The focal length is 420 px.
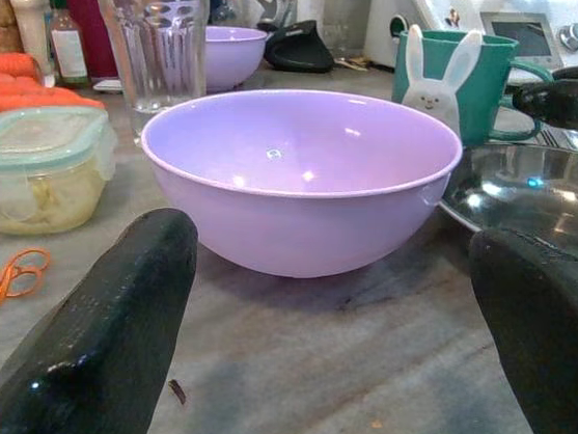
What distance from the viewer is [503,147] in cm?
26.3

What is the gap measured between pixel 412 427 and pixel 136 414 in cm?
9.2

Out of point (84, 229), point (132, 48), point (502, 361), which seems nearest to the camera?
point (502, 361)

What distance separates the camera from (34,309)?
0.560 ft

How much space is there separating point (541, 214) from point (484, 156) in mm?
48

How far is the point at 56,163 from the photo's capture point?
208mm

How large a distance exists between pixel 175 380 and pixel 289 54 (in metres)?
0.555

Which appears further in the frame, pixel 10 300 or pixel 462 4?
pixel 462 4

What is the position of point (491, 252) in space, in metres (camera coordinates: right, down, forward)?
(0.044, 0.008, 0.091)

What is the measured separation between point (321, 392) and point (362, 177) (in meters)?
0.129

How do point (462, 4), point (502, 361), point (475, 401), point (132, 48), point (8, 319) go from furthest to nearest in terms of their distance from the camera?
point (462, 4) > point (132, 48) > point (8, 319) > point (475, 401) > point (502, 361)

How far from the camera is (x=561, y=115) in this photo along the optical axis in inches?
7.92

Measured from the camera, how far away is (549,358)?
70 millimetres

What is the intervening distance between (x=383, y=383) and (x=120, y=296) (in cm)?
10.6

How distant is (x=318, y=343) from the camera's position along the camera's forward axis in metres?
0.158

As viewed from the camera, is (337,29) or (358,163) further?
(337,29)

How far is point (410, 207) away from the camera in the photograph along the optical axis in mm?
150

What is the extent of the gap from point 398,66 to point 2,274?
277 millimetres

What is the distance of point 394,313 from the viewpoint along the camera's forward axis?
17.2cm

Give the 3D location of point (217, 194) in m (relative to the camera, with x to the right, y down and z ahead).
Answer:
(-0.025, -0.008, 0.148)

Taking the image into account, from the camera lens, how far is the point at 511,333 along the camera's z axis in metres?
0.082

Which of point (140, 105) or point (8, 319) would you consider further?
point (140, 105)

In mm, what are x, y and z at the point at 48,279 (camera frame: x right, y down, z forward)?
(-104, 27, 187)
